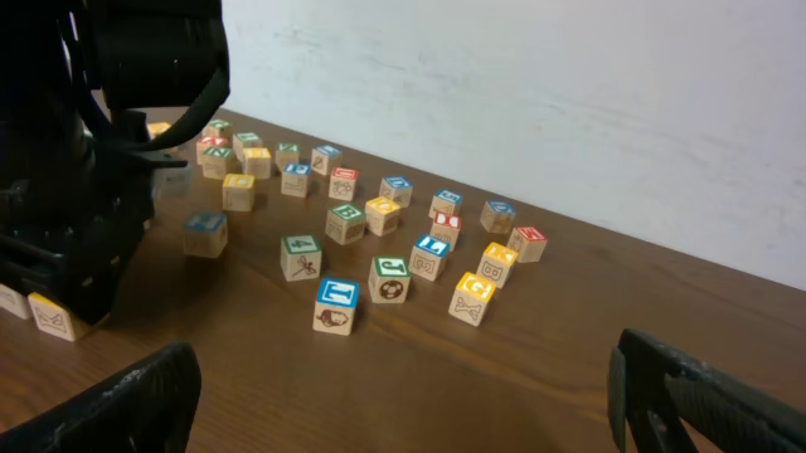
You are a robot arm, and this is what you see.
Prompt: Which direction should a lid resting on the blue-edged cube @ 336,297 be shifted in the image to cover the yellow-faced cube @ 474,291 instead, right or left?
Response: right

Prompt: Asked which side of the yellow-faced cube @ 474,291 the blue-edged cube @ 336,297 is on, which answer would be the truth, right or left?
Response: left

